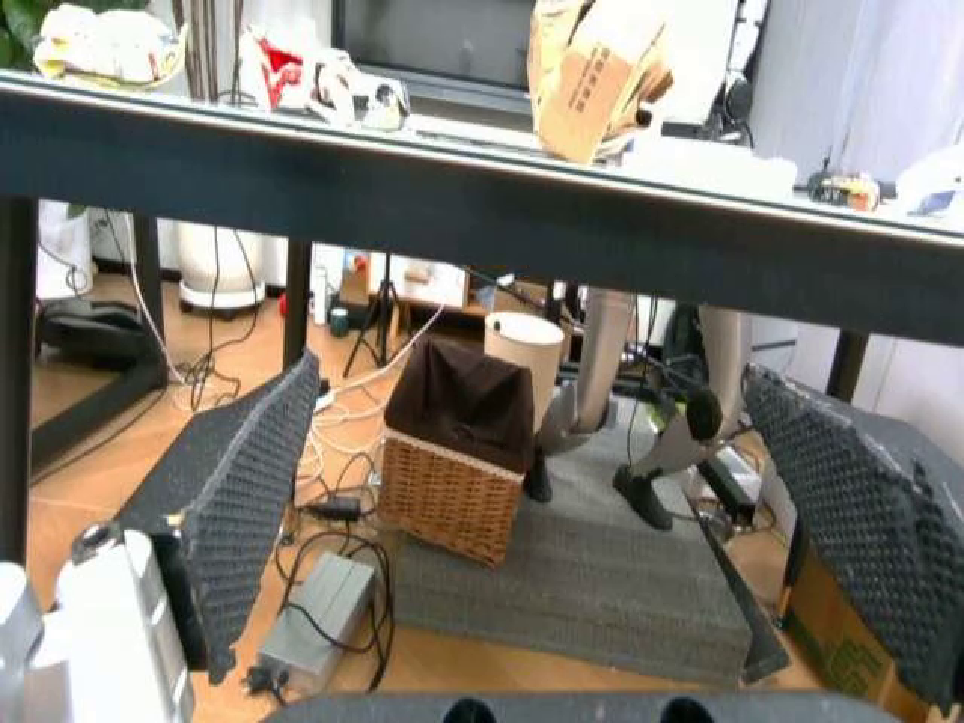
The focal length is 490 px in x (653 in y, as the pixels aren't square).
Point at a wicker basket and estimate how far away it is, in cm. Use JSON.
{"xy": [449, 497], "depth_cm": 105.1}
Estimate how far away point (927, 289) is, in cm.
25.4
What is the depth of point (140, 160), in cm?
25.8
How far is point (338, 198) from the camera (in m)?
0.259
